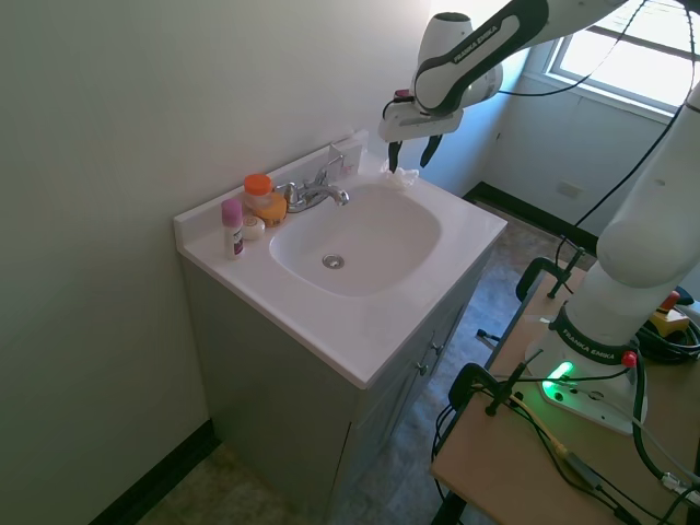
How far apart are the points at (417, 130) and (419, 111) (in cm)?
4.9
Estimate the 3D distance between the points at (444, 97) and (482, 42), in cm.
10.4
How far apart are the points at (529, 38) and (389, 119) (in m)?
0.327
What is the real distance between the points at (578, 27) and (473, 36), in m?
0.146
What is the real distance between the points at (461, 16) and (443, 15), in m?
0.032
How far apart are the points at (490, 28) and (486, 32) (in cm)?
0.8
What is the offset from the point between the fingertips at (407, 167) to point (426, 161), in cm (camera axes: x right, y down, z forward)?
4.5, -1.5, -0.6
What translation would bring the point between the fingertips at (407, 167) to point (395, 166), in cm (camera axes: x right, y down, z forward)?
-3.4, 0.6, -3.8
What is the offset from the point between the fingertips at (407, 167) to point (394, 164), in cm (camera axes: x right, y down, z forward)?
-3.7, 0.2, -4.5
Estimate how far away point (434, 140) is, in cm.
100.9
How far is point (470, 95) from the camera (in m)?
0.762
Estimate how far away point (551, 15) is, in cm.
60.0
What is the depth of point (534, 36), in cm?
62.3
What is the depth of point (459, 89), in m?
0.718
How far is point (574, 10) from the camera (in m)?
0.591
